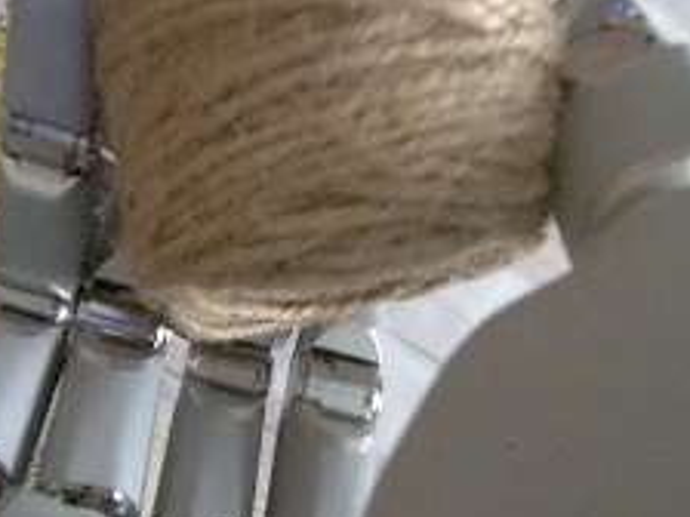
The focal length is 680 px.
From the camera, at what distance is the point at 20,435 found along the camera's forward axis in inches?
3.62

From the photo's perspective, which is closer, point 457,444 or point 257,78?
point 457,444

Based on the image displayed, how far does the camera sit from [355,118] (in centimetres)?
7.8

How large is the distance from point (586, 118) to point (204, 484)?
7.5 centimetres

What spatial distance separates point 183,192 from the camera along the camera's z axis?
0.078 metres

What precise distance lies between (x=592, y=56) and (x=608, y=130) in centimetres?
1.4

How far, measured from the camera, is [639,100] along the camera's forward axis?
0.285 feet

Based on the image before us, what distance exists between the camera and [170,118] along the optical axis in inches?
3.14

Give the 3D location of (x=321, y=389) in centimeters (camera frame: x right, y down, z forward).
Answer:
(-0.5, 2.2, 12.1)

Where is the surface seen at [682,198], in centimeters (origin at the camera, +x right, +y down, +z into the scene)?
(3.2, -0.5, 7.1)

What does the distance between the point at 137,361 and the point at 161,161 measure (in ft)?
0.134

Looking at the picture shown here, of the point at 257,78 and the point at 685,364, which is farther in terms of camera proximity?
the point at 257,78

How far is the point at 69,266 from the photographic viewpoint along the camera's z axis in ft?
0.341

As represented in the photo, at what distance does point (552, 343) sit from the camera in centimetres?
5.9

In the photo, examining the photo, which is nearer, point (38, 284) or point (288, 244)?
point (288, 244)

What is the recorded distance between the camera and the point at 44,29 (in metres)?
0.099

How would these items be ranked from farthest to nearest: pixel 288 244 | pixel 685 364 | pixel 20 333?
pixel 20 333
pixel 288 244
pixel 685 364

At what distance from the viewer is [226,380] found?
118 mm

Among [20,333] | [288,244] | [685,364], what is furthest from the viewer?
[20,333]

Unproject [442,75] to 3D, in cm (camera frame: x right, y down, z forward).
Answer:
(1.0, -1.8, 8.2)

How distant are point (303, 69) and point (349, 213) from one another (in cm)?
1.5

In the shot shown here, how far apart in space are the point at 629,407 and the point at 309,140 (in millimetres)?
41

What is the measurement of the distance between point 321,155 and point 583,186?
30 millimetres
